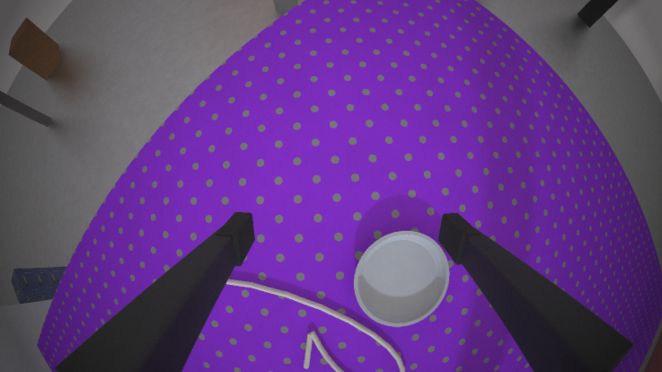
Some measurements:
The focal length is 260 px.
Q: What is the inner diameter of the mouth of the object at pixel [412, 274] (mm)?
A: 91
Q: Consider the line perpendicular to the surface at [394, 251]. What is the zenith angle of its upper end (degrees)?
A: 0
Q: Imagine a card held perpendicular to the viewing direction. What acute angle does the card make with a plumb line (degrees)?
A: 81
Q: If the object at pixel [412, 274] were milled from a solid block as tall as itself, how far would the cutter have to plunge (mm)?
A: 13
